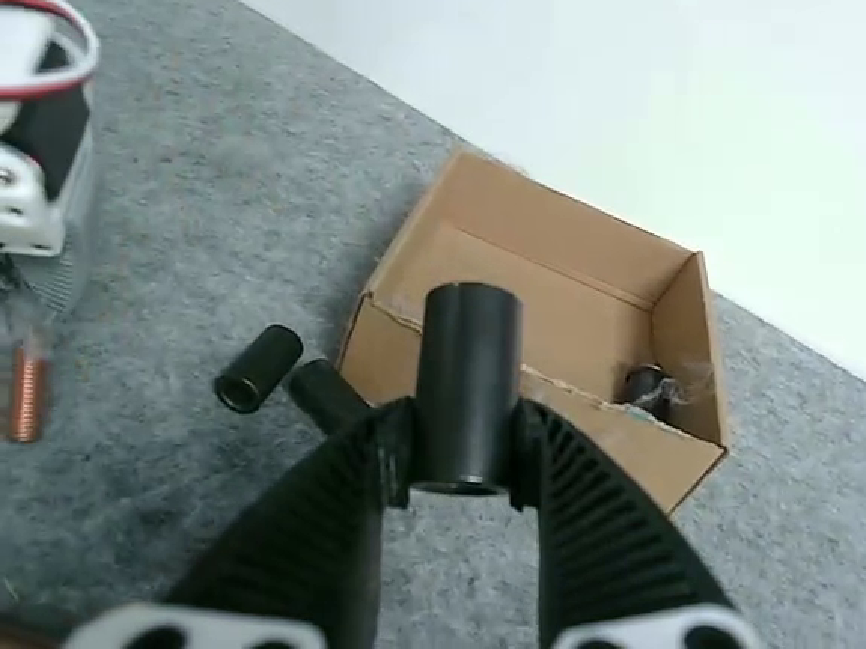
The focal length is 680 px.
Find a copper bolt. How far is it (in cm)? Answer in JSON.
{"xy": [27, 386], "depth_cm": 20.7}
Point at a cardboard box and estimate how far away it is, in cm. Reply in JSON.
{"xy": [613, 295], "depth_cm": 40.5}
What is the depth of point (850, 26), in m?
0.380
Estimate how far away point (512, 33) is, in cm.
46.5
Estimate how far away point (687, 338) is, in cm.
33.8
